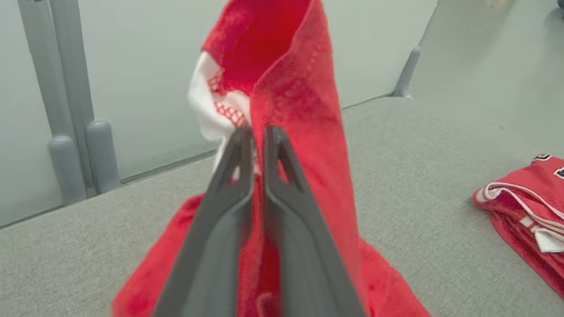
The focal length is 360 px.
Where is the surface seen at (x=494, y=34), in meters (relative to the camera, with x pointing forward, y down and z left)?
(2.187, -0.748, -1.275)

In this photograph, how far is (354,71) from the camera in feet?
3.295

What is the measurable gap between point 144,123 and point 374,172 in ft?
1.470

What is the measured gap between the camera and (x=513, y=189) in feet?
1.374

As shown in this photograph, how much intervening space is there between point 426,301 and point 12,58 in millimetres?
562

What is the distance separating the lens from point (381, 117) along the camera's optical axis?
552mm

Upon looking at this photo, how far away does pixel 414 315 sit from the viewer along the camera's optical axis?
30.8 cm

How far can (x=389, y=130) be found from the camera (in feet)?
1.736

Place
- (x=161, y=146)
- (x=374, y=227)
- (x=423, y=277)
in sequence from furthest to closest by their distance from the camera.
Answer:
(x=161, y=146) → (x=374, y=227) → (x=423, y=277)

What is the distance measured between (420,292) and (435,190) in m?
0.147

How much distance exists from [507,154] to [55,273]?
58.0 centimetres

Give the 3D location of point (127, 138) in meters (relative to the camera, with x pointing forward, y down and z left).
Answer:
(0.672, -0.038, 0.299)

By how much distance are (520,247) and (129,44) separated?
58.5cm

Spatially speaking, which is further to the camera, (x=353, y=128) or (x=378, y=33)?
(x=378, y=33)

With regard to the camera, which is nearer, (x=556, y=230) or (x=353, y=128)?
(x=556, y=230)

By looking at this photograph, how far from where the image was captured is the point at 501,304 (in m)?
0.350

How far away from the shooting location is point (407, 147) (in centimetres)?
50.4

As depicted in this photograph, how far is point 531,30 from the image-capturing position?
233.4cm

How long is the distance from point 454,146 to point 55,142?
24.33 inches

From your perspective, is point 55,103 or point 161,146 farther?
point 161,146

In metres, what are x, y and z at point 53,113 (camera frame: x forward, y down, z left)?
(0.535, -0.071, 0.364)

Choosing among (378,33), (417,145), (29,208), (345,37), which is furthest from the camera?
(378,33)

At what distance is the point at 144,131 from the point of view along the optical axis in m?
0.689
